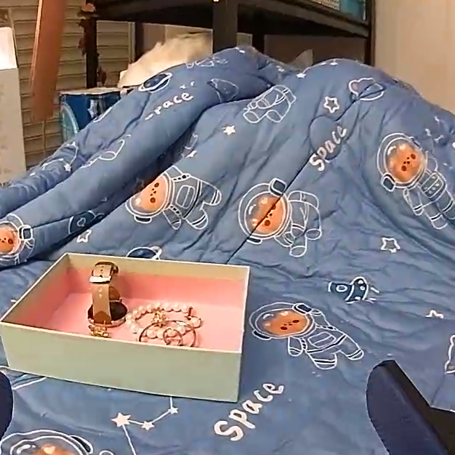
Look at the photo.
(1) To pick up the mint-green box, how wide is it across, in millimetres? Number only.
Solution: 220
(2) Which is at a greater distance from the camera, the black shelf rack at <221, 3> or the mint-green box?
Solution: black shelf rack
